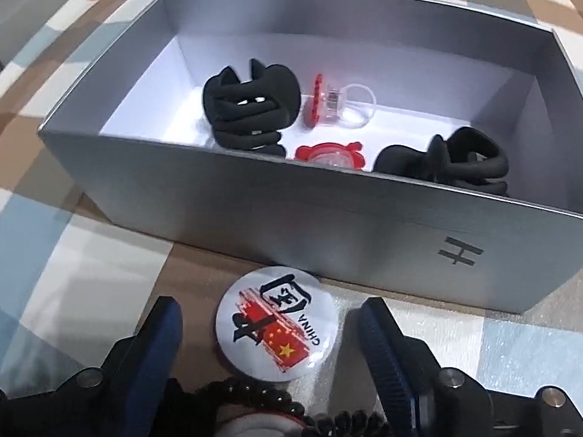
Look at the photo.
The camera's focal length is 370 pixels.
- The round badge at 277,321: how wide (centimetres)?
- 4.2 centimetres
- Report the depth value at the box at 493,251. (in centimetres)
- 8.6 centimetres
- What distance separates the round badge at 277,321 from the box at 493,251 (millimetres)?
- 73 millimetres
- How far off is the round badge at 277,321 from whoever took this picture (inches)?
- 4.8 inches
